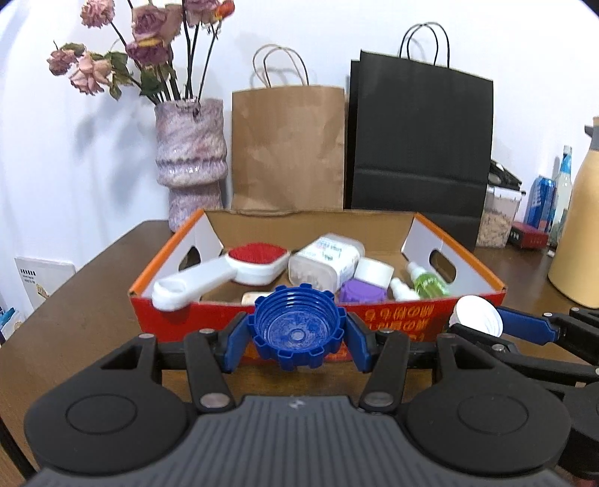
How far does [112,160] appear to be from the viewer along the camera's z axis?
1.744 feet

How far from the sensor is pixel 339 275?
0.306 metres

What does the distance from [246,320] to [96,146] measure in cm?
66.4

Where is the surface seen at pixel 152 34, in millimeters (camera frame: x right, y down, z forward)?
(-197, -290, 254)

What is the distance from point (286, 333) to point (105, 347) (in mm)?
206

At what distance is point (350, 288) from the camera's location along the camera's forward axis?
0.993 ft

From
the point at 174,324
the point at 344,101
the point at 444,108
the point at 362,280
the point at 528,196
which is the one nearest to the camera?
the point at 174,324

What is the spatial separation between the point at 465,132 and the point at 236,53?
44.6 centimetres

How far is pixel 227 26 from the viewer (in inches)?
16.19

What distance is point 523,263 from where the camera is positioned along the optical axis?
0.408m

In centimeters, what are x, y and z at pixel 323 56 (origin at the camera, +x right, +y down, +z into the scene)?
(4.7, -36.6, 43.8)

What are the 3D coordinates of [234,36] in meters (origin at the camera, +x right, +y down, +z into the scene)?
(-0.126, -0.419, 0.422)

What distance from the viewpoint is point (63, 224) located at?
60.3 cm

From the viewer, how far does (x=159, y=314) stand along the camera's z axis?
0.623 feet

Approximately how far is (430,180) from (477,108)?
164 millimetres

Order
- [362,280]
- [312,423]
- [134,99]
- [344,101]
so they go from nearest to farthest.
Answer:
1. [312,423]
2. [362,280]
3. [344,101]
4. [134,99]

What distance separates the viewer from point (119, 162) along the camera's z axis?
53.3 cm

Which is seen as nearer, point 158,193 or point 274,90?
point 274,90

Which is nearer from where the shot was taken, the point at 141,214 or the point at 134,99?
the point at 134,99

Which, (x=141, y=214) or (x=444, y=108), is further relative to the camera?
(x=141, y=214)

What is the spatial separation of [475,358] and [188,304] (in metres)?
0.170

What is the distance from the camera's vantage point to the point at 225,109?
1.585 feet

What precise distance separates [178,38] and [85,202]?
1.550 ft
